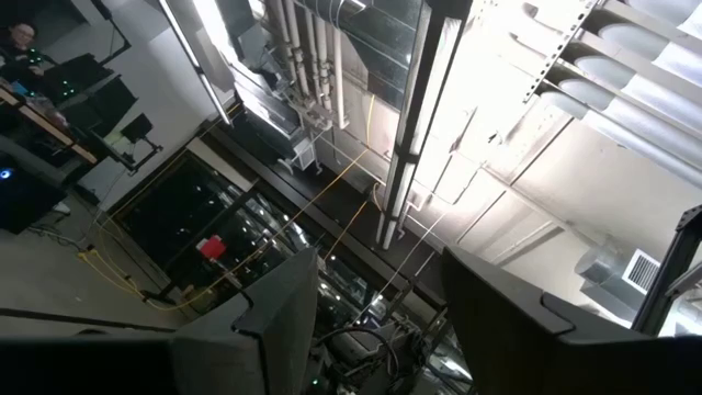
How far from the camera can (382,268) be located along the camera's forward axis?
481.7 centimetres

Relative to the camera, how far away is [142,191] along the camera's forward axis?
521.6cm

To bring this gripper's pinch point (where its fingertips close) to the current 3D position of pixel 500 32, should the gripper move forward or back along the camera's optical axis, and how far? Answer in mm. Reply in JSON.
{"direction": "forward", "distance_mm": 1589}

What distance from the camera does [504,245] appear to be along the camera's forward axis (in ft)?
12.249

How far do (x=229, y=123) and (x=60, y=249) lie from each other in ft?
8.866

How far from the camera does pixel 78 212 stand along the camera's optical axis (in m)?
4.553

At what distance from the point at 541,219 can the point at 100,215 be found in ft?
17.727

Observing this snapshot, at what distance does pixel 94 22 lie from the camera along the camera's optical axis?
3505 mm

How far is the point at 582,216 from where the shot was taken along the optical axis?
269.0cm

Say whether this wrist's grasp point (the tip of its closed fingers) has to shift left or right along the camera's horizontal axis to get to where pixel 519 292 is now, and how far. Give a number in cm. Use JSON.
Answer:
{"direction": "right", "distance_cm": 2.5}

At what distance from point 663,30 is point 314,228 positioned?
165.35 inches

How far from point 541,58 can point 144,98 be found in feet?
14.514

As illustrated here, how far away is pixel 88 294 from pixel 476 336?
3.983 meters

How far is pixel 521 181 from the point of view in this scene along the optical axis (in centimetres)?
286.2

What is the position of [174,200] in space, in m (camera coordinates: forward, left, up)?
(5.192, 2.613, 0.008)

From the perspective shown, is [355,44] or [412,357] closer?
[412,357]

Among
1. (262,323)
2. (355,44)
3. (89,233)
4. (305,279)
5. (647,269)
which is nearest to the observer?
(262,323)

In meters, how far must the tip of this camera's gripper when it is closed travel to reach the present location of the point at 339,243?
4.867

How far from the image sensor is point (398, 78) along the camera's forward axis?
218.6cm

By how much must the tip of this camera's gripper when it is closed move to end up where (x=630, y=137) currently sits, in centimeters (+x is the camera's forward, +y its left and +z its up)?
(152.4, -127.8, 31.2)

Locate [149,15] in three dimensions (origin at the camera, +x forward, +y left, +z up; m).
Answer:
(3.824, 2.211, 2.011)

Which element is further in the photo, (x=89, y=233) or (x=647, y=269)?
(x=89, y=233)

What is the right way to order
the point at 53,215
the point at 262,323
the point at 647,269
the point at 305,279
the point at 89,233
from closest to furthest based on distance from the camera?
1. the point at 262,323
2. the point at 305,279
3. the point at 647,269
4. the point at 53,215
5. the point at 89,233

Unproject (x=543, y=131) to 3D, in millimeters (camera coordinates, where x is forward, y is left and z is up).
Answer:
(2363, -1274, 466)

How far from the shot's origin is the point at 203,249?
185.41 inches

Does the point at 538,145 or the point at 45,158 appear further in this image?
the point at 45,158

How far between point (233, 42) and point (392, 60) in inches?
87.87
